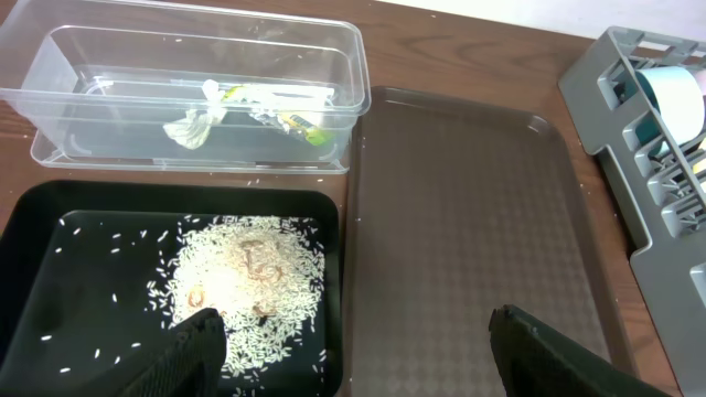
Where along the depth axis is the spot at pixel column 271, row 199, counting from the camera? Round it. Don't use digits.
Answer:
Thirty-five centimetres.
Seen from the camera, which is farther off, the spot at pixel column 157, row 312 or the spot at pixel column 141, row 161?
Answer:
The spot at pixel column 141, row 161.
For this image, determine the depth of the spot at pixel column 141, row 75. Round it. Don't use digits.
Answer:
Forty-two centimetres.
